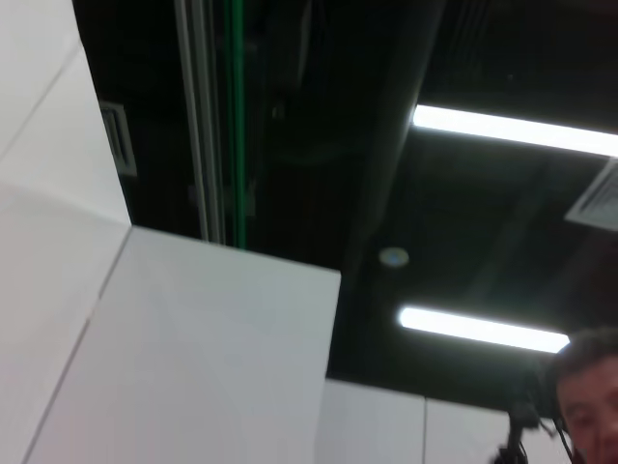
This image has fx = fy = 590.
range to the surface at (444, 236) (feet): 12.4
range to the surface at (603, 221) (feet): 10.4
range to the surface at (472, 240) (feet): 12.2
